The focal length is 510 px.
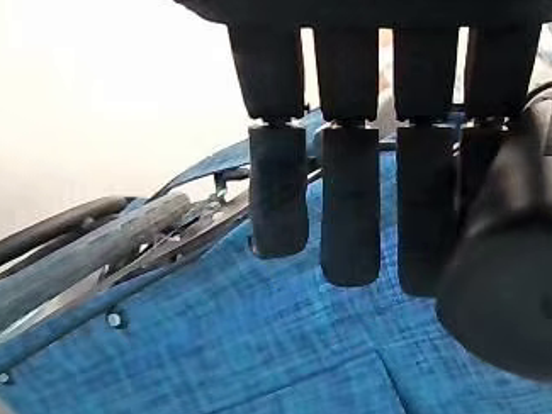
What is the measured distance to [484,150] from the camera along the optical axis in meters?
0.10

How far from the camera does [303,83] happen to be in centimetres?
12.9

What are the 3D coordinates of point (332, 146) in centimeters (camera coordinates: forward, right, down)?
(12.5, 1.4, -1.5)

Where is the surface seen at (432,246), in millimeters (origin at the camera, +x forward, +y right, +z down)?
(115, 36, 9)

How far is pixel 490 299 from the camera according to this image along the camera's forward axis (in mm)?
73

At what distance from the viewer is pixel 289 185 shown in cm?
13.7

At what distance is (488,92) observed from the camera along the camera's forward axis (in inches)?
4.02

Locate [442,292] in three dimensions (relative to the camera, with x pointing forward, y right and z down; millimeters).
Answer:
(80, 26, 14)

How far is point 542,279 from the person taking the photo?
69 mm

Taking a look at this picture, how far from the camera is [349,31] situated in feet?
0.35

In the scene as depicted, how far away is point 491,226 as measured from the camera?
73mm

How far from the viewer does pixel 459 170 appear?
0.359 ft
